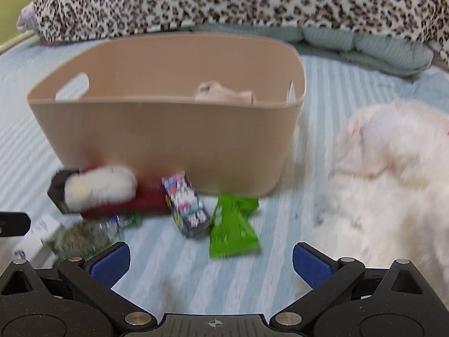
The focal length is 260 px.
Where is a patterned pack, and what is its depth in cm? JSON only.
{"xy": [187, 203], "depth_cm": 21.3}
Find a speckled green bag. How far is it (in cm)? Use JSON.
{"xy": [83, 239], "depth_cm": 19.6}
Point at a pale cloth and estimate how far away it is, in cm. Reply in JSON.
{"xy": [223, 93], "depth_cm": 25.8}
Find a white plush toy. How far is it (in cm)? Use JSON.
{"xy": [403, 192], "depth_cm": 14.4}
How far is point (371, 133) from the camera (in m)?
0.17
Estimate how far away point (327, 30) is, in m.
0.50
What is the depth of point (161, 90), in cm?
37.7
